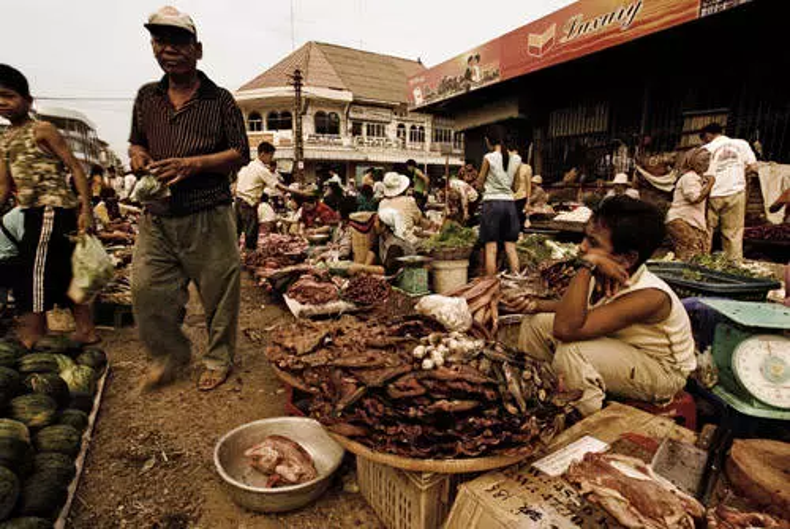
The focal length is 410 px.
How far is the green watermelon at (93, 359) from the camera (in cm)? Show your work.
Edges: (80, 352), (106, 363)
Real size ~ 23.0 cm
Size in the image = sqrt((106 - 80)**2 + (363 - 352)**2) = 28 px
Distance = focal length * real size / size in the image = 410 * 23.0 / 28 = 336.8 cm
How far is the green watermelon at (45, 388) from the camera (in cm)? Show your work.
Edges: (25, 377), (69, 398)
Real size ~ 31.4 cm
Size in the image = sqrt((69 - 25)**2 + (398 - 377)**2) = 49 px
Distance = focal length * real size / size in the image = 410 * 31.4 / 49 = 262.7 cm
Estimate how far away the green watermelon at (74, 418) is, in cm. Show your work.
Edges: (59, 414), (88, 422)
Real size ~ 18.6 cm
Size in the image = sqrt((88 - 59)**2 + (422 - 414)**2) = 30 px
Distance = focal length * real size / size in the image = 410 * 18.6 / 30 = 254.2 cm
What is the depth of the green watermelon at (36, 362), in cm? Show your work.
Edges: (18, 365), (57, 363)
Real size ~ 26.8 cm
Size in the image = sqrt((57 - 18)**2 + (365 - 363)**2) = 39 px
Distance = focal length * real size / size in the image = 410 * 26.8 / 39 = 281.7 cm
